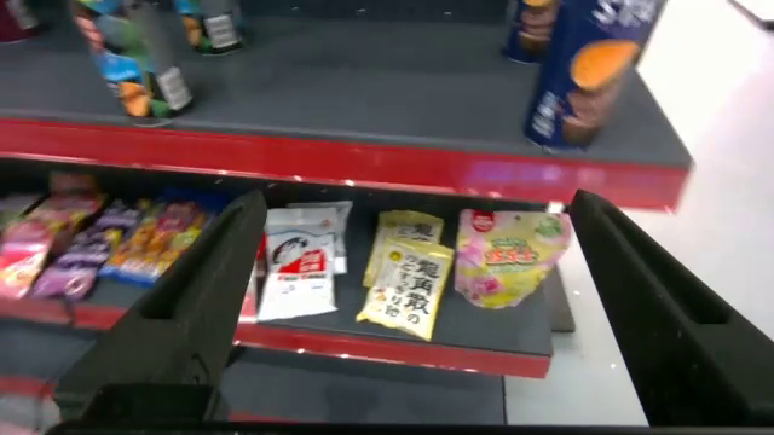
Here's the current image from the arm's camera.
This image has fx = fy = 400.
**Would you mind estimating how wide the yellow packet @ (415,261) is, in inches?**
About 5 in.

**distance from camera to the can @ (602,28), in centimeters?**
It's 28 cm away.

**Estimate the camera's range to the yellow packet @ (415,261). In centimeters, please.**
Close to 76 cm.

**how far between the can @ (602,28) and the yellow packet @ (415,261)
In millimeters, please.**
I get 542 mm.

